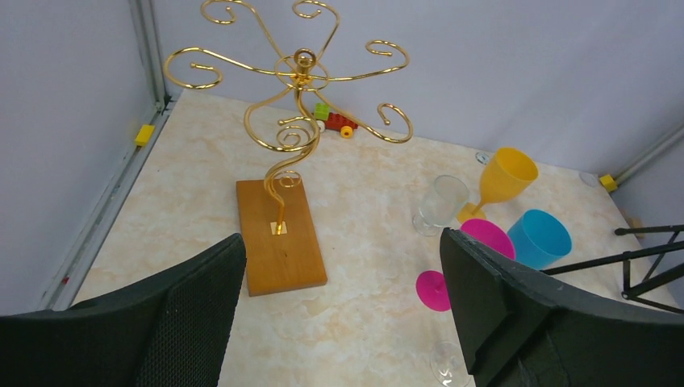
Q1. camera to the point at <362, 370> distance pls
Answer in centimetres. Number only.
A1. 49.5

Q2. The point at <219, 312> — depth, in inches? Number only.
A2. 4.5

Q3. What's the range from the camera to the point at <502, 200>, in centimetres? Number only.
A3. 64.9

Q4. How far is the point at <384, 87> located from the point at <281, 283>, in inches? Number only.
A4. 18.9

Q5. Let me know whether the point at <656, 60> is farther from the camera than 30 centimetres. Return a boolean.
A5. true

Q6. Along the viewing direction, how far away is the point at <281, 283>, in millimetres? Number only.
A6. 526

